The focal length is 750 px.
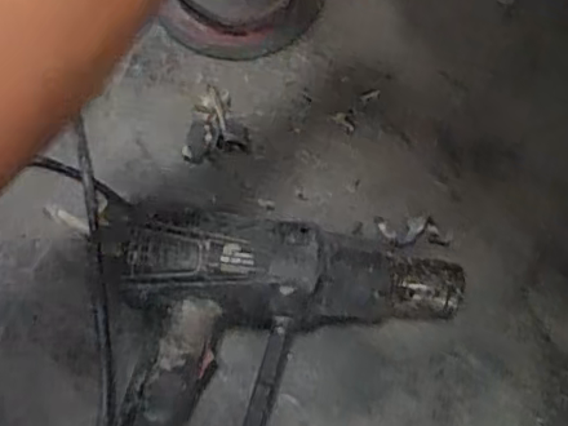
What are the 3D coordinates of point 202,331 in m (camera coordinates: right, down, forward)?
(-0.054, 0.078, 0.495)

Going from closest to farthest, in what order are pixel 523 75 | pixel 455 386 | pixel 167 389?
pixel 167 389
pixel 455 386
pixel 523 75

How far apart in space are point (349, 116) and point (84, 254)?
0.23m

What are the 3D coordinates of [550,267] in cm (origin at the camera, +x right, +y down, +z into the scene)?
(20.0, 4.1, 56.1)

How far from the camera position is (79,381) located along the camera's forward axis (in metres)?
0.53

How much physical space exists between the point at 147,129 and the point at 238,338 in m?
0.18

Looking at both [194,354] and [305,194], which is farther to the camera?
[305,194]

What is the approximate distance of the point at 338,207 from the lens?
1.881ft

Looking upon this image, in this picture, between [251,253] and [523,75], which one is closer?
[251,253]

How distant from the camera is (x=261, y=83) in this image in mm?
605

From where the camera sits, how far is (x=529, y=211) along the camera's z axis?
57.0 cm

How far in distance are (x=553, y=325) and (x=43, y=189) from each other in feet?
1.31

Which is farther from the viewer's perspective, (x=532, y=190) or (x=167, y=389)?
(x=532, y=190)

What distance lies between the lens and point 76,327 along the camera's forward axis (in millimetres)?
548

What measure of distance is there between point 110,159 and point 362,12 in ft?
0.78

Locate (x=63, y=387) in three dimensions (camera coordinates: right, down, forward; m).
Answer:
(-0.158, 0.125, 0.534)

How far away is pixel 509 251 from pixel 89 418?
331 millimetres

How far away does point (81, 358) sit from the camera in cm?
54.2

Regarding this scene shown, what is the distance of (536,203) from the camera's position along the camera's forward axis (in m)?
0.57

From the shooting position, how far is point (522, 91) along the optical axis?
0.60 meters

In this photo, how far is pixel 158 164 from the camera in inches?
22.87

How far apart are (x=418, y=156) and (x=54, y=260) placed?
0.29 m

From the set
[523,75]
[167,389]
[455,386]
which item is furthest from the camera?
[523,75]
